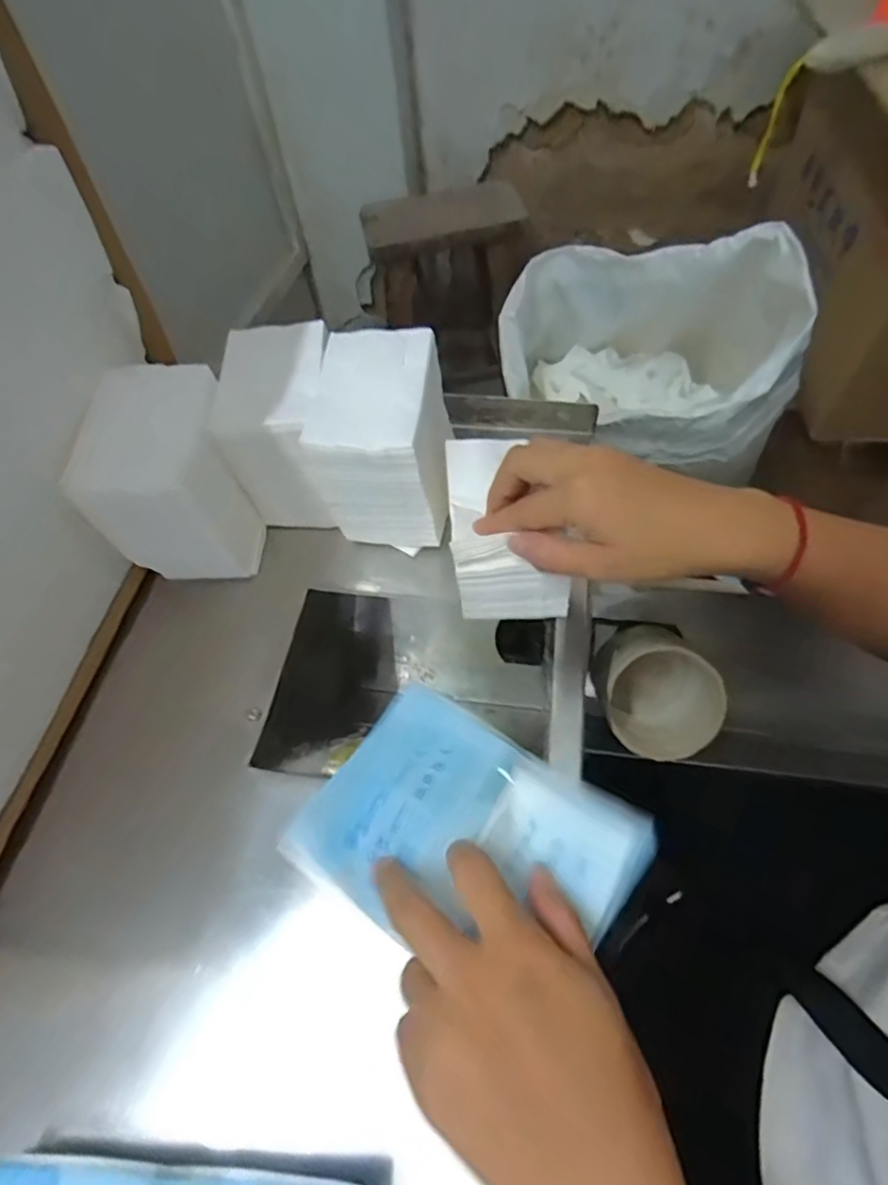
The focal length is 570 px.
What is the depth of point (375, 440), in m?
0.350
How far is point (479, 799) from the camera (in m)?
0.291
